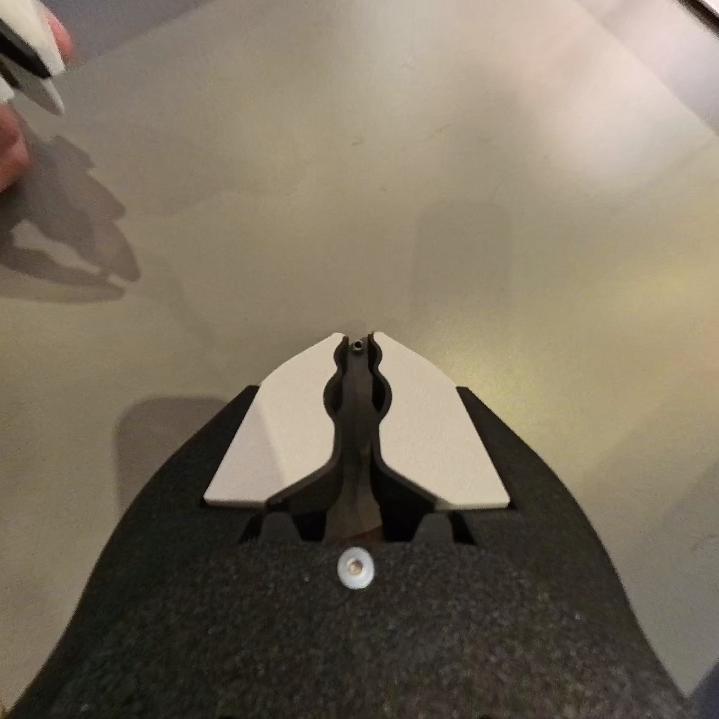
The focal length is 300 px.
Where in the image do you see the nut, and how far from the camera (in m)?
(357, 347), 0.147 m

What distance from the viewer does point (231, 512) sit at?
0.200 ft

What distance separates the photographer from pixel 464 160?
0.553 feet

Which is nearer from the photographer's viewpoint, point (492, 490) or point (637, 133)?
point (492, 490)

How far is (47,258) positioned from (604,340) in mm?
279

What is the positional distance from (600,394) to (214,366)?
18.7 cm

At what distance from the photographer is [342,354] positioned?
0.393 feet

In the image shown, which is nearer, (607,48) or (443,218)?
(443,218)

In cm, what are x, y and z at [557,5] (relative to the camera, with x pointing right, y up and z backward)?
(12.6, 22.5, -19.1)

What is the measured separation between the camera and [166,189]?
156 mm

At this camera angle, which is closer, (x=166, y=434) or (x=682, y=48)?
(x=166, y=434)

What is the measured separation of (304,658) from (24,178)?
9.35 inches

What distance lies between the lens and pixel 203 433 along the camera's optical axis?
0.078 meters

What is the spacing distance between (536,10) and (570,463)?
27.3 cm

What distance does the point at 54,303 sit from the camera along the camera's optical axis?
0.143 m

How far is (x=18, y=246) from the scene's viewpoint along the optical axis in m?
0.147

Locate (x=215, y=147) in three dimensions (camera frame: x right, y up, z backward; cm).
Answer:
(-7.8, 11.4, -16.2)

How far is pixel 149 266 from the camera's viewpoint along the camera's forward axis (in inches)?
5.85
